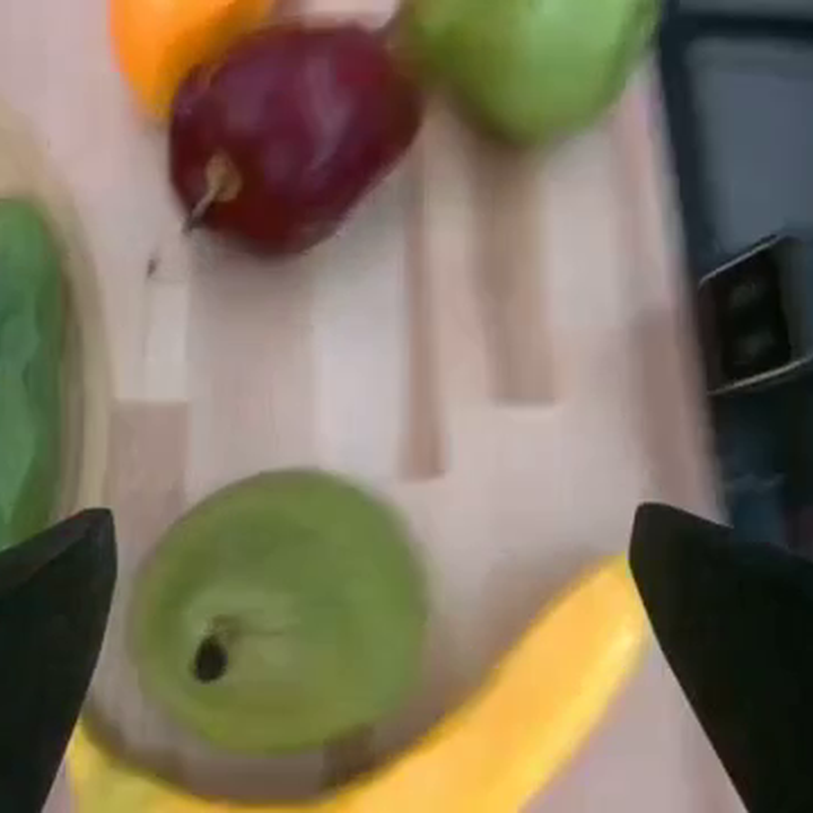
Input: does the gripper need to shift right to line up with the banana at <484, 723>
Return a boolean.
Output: true
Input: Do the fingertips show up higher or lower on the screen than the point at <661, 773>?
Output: higher
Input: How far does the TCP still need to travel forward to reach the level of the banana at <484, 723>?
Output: 6.2 centimeters
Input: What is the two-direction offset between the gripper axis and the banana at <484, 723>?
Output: 3.8 centimeters right and 9.2 centimeters down
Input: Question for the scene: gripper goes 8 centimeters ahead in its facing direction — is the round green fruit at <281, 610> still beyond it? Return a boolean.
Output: false
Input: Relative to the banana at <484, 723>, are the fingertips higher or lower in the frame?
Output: higher
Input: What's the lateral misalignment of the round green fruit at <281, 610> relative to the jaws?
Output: 1.6 centimeters left
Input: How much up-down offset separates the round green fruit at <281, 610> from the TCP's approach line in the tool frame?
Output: 4.2 centimeters down
